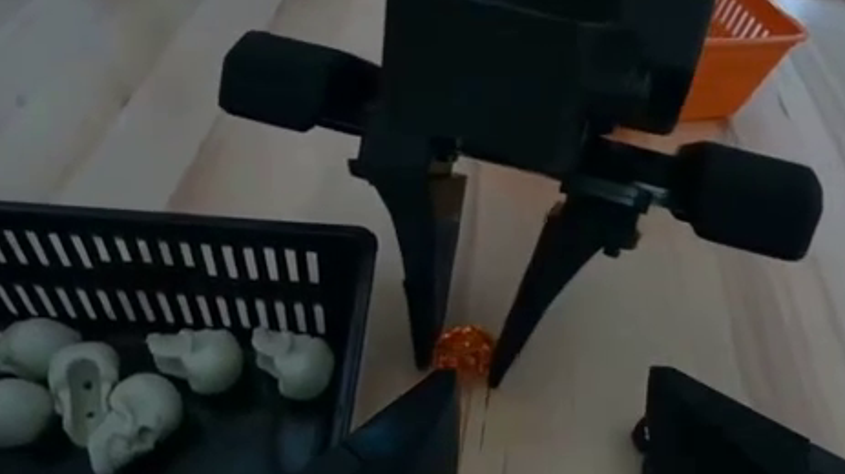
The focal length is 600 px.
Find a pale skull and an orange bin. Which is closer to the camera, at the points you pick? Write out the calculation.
Pale skull: pixel (146, 412), depth ≈ 18.6 cm
Orange bin: pixel (747, 8), depth ≈ 34.1 cm
Depths: 18.6 < 34.1
Closer: pale skull
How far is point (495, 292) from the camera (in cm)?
25.3
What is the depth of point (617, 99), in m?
0.129
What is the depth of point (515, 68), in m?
0.126
